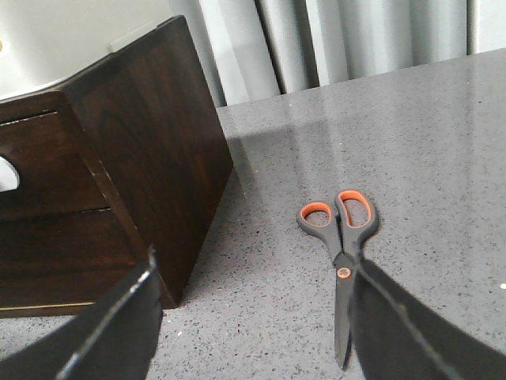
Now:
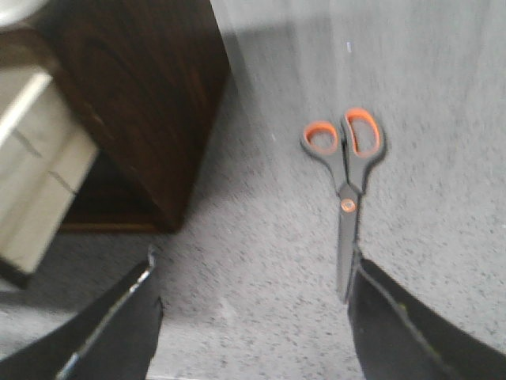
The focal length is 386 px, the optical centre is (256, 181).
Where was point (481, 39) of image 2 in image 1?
[459, 132]
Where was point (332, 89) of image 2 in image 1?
[326, 176]
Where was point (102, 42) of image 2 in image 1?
[118, 118]
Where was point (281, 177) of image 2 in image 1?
[278, 252]
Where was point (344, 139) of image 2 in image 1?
[338, 216]
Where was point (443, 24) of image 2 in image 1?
[424, 123]
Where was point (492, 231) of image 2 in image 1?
[491, 292]
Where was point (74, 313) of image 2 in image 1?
out of view
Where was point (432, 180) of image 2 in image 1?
[426, 248]
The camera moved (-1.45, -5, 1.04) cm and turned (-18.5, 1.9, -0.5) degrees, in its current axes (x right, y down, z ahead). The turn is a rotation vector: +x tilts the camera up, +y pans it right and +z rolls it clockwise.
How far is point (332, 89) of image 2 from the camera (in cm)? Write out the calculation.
Match in image 1: (326, 176)
Lens distortion: small
With the camera's turn undone = (326, 176) rotated by (18.5, -1.9, 0.5) degrees = (317, 47)
Shift in y = 47 - 89 = -42 px
Pixels from centre = 47 - 181 = -134 px
Depth = (focal length * move down - pixels from centre * move ahead) / shift = (386 * (-5) - (-134) * 1.04) / (-42) = (-1930 - (-139.36)) / (-42) = -1790.64 / (-42) = 42.6 cm
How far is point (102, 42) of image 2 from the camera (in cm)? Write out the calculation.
Match in image 1: (118, 118)
Lens distortion: small
With the camera's turn undone = (118, 118) rotated by (18.5, -1.9, 0.5) degrees = (87, -26)
Shift in y = -26 - 42 = -68 px
Pixels from centre = -26 - 181 = -207 px
Depth = (focal length * move down - pixels from centre * move ahead) / shift = (386 * (-5) - (-207) * 1.04) / (-68) = (-1930 - (-215.28)) / (-68) = -1714.72 / (-68) = 25.2 cm
